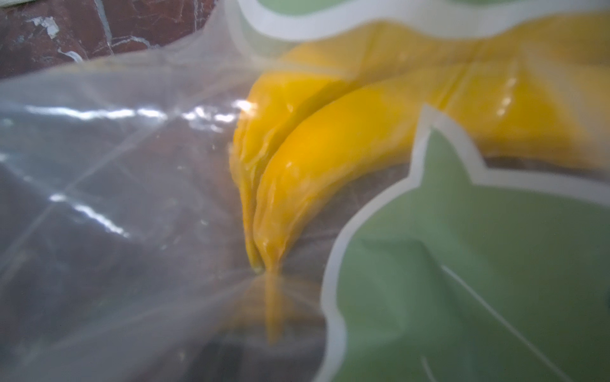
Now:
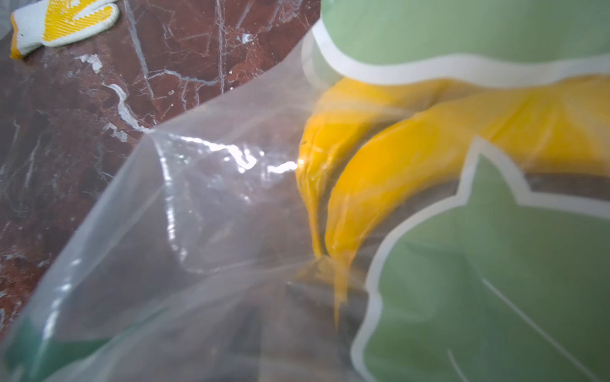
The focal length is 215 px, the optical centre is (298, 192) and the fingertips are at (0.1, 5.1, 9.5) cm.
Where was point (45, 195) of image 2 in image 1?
out of view
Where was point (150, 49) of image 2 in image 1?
[115, 13]
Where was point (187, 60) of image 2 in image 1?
[157, 26]
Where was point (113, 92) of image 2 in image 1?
[71, 61]
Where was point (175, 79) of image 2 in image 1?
[143, 47]
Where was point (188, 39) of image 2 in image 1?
[159, 2]
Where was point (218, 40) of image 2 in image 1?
[192, 4]
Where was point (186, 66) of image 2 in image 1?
[155, 32]
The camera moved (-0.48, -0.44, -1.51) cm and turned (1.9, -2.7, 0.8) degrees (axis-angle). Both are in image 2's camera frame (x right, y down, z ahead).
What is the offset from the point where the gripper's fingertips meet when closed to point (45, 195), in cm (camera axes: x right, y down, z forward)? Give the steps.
In image 1: out of view, so can't triangulate
Estimated depth ≈ 19.9 cm
Right of the camera = (x − centre x) × depth / focal length = (45 − 298) × 19.9 / 215 = -23.4 cm
Down from the camera = (y − centre y) × depth / focal length = (195 − 192) × 19.9 / 215 = 0.3 cm
Offset = (right, down, depth) − fingertips = (-23.4, 0.3, 19.9) − (0.1, 5.1, 9.5) = (-23.5, -4.8, 10.4) cm
Between the fingers? no
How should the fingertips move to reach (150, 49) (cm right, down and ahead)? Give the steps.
In image 1: (115, 13)
Lens distortion: small
Corrected for the turn = (115, 13) rotated by (-1.9, 2.7, -0.8) degrees = (134, 33)
Parallax in x = 134 − 150 = -16 px
Pixels from centre = 134 − 298 = -164 px
Depth = (focal length × move right − pixels from centre × move ahead) / parallax = (215 × (-0.48) − (-164) × (-1.51)) / (-16) = (-103.2 − 247.64) / (-16) = -350.84 / (-16) = 21.9 cm
Right of the camera ≈ -15.1 cm
Down from the camera ≈ -13.6 cm
Offset = (right, down, depth) − fingertips = (-15.1, -13.6, 21.9) − (0.1, 5.1, 9.5) = (-15.2, -18.7, 12.4) cm
Between the fingers? no
